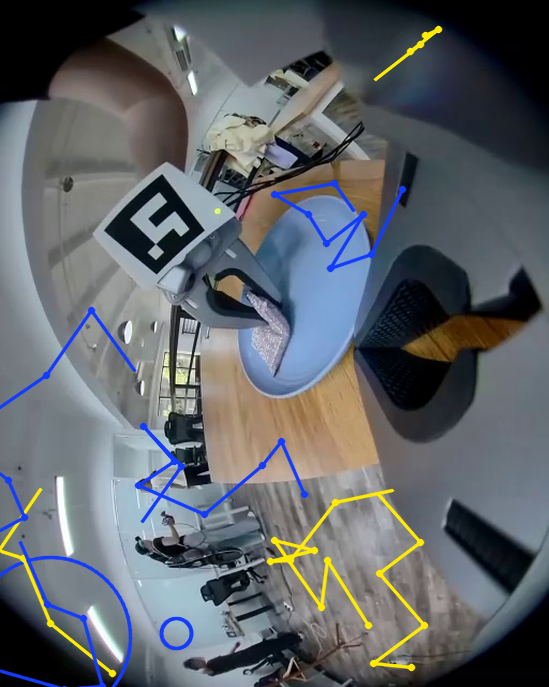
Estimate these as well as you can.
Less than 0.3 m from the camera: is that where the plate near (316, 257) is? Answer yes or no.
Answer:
Yes.
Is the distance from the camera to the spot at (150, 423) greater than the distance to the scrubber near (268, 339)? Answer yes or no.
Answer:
Yes.
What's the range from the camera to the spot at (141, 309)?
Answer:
5.509 m.
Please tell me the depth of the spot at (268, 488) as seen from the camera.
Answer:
1.495 m.
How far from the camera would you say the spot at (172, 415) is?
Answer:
2.148 m.
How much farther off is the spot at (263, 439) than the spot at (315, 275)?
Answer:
0.074 m.
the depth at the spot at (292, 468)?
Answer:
0.186 m.
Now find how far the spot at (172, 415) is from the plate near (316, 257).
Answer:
2.835 m.
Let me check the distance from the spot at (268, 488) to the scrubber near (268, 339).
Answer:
2.078 m.
